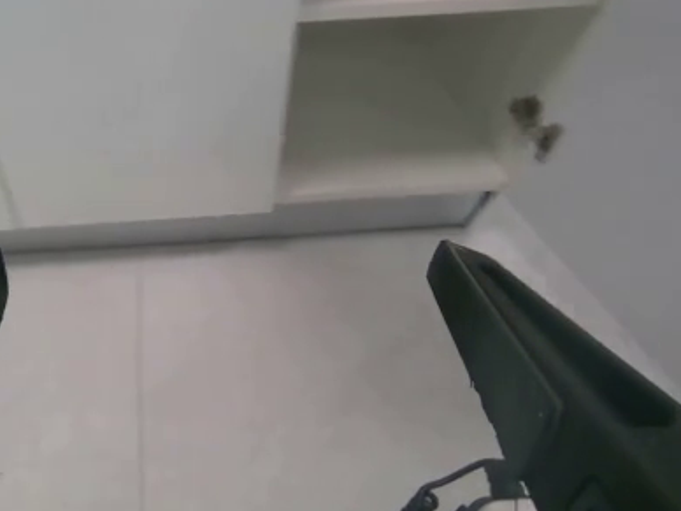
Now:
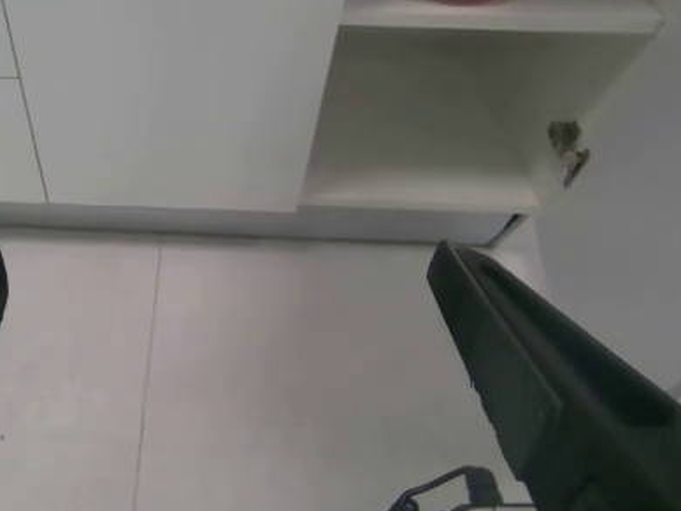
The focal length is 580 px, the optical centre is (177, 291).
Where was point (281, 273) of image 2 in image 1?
[263, 274]
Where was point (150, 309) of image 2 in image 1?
[135, 326]
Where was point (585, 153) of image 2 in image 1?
[553, 128]
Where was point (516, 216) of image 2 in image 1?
[488, 194]
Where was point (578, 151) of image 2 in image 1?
[543, 126]
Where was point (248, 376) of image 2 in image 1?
[242, 382]
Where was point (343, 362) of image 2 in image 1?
[334, 357]
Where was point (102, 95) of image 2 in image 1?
[65, 115]
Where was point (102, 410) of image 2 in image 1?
[98, 434]
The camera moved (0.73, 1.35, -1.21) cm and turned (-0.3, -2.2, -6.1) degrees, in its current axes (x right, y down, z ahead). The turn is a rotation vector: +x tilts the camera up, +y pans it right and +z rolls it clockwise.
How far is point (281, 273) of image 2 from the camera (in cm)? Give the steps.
Match in image 1: (263, 274)
Lens distortion: small
With the camera's turn undone = (263, 274) rotated by (0.3, 2.2, 6.1) degrees = (287, 281)
Disparity in y = 281 - 273 = 8 px, too small to triangulate
Depth ≈ 94.7 cm
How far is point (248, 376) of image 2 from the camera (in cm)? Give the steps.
Match in image 1: (242, 382)
Lens distortion: small
With the camera's turn undone = (242, 382) rotated by (0.3, 2.2, 6.1) degrees = (255, 387)
Disparity in y = 387 - 376 = 11 px
Pixels from centre = 387 - 291 = 96 px
Depth = (focal length * move down - pixels from centre * move ahead) / disparity = (580 * 1.35 - 96 * (-1.21)) / 11 = (783 - (-116.16)) / 11 = 899.16 / 11 = 81.7 cm
